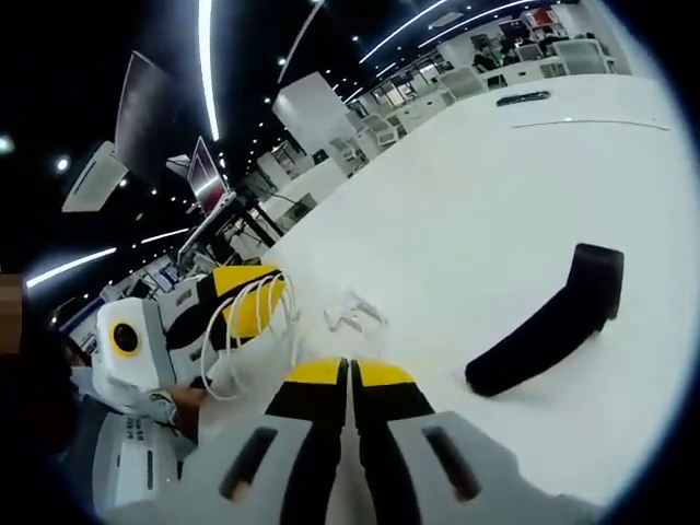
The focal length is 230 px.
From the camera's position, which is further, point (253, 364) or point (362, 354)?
point (253, 364)

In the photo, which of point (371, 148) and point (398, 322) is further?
point (371, 148)

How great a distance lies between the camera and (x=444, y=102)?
2082mm

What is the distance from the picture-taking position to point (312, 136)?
463.8 centimetres

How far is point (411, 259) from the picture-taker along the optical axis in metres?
0.254

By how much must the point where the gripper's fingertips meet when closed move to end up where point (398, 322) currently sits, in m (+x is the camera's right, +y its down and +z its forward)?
(0.033, 0.000, 0.073)

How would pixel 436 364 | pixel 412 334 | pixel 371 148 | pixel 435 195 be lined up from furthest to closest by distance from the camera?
pixel 371 148 > pixel 435 195 > pixel 412 334 > pixel 436 364

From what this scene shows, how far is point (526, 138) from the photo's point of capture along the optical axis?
10.88 inches

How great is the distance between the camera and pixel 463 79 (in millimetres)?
1590

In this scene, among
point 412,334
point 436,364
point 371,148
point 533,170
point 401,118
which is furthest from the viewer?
point 371,148

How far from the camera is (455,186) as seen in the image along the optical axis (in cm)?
31.1

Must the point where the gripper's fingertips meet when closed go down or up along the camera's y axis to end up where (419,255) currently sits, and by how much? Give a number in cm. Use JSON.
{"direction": "up", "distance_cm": 6.2}

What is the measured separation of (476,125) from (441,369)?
2.042 ft

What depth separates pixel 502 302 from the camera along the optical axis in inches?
5.67

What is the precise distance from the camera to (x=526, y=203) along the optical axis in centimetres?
19.1

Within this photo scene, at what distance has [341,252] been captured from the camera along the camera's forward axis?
0.377 metres

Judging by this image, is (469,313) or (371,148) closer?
(469,313)

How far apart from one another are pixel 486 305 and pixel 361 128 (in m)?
4.548

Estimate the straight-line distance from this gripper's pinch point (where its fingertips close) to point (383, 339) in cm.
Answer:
7.3

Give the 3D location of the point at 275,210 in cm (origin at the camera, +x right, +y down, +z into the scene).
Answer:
(-70.5, -48.0, 208.3)

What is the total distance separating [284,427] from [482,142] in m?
0.518

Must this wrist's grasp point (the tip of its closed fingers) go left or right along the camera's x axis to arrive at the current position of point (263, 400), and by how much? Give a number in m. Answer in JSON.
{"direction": "left", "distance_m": 0.108}

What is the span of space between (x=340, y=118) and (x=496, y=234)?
5427mm

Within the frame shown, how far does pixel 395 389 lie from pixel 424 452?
4.3 cm

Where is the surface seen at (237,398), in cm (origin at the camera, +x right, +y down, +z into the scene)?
(-14.5, 18.0, 23.7)

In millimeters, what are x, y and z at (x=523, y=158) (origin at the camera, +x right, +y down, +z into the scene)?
(261, -154, 248)

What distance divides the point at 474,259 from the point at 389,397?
0.158 meters
